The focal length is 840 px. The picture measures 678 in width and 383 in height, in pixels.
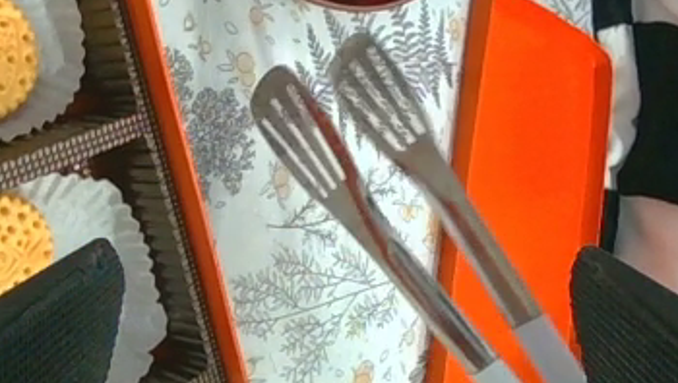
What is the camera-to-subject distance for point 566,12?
643 mm

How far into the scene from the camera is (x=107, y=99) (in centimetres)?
30.1

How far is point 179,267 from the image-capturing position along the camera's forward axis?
12.50 inches

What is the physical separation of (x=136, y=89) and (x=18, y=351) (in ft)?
0.65

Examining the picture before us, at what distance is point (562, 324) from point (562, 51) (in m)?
0.21

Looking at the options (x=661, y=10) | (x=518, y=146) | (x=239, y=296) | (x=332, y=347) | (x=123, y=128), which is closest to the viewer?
(x=123, y=128)

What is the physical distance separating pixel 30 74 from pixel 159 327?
0.357 ft

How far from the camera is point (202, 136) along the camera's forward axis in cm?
37.5

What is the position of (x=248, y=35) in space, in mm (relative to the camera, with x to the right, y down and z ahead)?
(-42, -74, 392)

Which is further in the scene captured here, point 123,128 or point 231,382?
point 231,382

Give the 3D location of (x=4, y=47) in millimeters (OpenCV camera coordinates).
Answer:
(-113, -49, 283)

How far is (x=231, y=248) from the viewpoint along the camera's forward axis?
393 mm

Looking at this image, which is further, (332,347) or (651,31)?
(651,31)

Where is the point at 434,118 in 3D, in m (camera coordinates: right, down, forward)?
(0.059, -0.045, 0.512)

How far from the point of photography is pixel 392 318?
19.35 inches

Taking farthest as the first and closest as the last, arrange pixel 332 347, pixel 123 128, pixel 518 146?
pixel 518 146 → pixel 332 347 → pixel 123 128

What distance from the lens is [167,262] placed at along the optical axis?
320 millimetres

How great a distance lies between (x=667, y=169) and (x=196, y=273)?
0.48 m

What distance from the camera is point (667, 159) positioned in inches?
26.26

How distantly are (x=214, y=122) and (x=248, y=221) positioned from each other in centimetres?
5.2

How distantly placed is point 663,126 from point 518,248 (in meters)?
0.18

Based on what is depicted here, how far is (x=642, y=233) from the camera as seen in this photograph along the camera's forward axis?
0.69 meters

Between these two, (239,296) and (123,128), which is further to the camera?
(239,296)
